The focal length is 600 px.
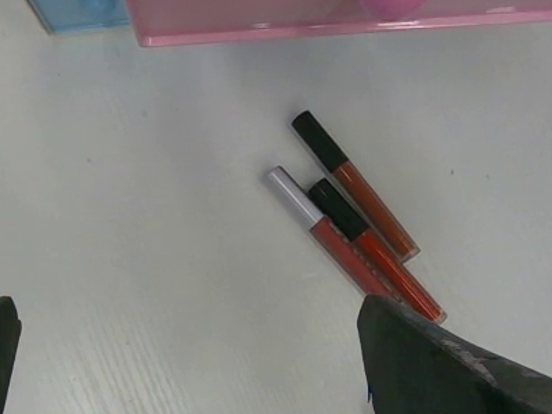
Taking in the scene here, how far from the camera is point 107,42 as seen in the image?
1.193 ft

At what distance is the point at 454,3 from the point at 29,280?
26.6 cm

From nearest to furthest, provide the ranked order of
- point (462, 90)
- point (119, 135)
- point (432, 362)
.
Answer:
1. point (432, 362)
2. point (119, 135)
3. point (462, 90)

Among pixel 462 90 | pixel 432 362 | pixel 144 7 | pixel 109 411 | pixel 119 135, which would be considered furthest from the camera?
pixel 462 90

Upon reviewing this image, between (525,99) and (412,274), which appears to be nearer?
(412,274)

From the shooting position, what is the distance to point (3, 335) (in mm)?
129

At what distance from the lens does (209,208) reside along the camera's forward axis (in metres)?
0.352

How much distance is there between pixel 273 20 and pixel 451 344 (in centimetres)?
11.6

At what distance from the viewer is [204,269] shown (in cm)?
34.6

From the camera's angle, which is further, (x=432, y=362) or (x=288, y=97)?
(x=288, y=97)

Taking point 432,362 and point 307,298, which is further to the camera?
point 307,298

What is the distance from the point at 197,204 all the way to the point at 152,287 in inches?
2.18

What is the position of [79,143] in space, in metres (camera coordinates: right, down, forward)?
(-0.119, -0.039, 0.351)

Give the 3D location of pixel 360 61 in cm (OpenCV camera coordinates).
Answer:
(4.9, -8.8, 37.6)

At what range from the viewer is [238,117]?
1.191ft

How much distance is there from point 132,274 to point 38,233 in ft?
0.203

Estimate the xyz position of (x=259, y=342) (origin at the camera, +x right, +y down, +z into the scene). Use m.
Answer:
(-0.011, 0.078, 0.342)

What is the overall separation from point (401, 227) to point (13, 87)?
0.813 ft

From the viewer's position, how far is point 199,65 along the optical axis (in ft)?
1.202

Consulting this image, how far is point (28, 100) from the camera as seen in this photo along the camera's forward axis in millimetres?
353

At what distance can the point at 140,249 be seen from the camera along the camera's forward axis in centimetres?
34.4

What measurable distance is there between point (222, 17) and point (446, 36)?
0.238 metres

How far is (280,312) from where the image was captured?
346 millimetres
